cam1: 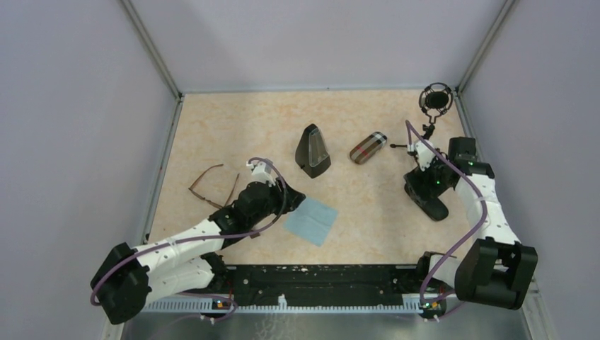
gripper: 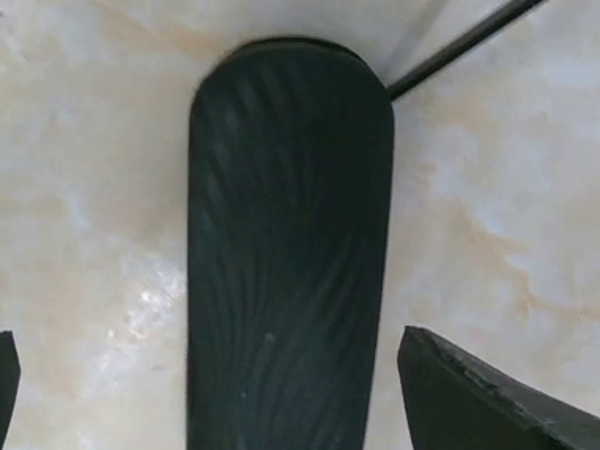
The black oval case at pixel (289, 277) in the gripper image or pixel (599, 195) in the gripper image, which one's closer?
The black oval case at pixel (289, 277) in the gripper image
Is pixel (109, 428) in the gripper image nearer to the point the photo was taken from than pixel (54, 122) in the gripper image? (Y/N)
N
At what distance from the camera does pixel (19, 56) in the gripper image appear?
205 mm
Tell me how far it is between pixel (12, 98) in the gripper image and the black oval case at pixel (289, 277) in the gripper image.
104 mm
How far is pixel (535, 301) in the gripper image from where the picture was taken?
258 mm
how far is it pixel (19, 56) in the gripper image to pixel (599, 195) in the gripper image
200 mm
